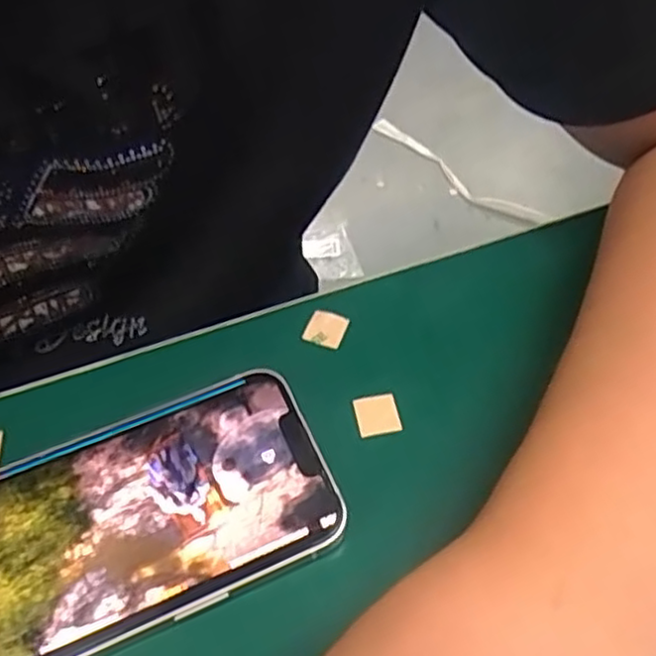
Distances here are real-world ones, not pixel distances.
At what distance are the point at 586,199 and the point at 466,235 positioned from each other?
28.4 centimetres

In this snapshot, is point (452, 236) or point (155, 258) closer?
point (155, 258)

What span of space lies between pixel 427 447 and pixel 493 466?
0.93 inches

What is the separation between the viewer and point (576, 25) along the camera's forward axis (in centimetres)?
20.6

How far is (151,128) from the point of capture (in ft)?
0.704

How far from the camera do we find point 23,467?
233 mm

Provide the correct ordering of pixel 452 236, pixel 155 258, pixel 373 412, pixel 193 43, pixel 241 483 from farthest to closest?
pixel 452 236, pixel 155 258, pixel 373 412, pixel 241 483, pixel 193 43

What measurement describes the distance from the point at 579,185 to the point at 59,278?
1337 millimetres

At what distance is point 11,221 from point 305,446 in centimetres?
13.6

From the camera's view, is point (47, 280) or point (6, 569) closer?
point (6, 569)

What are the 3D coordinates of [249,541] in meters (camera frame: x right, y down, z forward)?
(-0.025, 0.067, 0.213)

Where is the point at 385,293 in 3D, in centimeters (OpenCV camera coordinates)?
(2.4, -1.4, 28.5)

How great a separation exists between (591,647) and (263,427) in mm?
124

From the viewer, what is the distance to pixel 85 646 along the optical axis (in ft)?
0.649

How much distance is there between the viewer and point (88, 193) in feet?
0.770

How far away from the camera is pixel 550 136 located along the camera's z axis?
1.465 meters

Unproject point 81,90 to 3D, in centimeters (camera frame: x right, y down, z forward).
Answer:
(-7.2, -7.0, 20.0)

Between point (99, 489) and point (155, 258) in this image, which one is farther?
point (155, 258)

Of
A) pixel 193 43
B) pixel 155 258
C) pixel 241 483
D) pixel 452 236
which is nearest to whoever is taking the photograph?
pixel 193 43

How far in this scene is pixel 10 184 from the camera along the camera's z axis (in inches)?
9.28

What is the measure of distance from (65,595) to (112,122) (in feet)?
0.475

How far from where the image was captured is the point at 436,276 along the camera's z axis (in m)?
0.287

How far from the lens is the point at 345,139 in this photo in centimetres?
24.9
